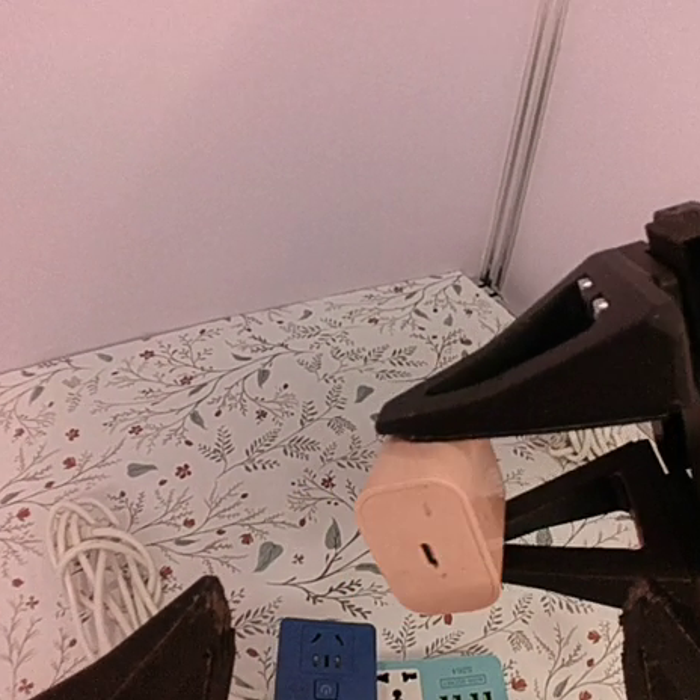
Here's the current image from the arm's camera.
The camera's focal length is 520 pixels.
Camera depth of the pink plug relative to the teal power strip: closer.
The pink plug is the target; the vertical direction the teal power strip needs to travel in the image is up.
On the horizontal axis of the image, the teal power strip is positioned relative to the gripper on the right.
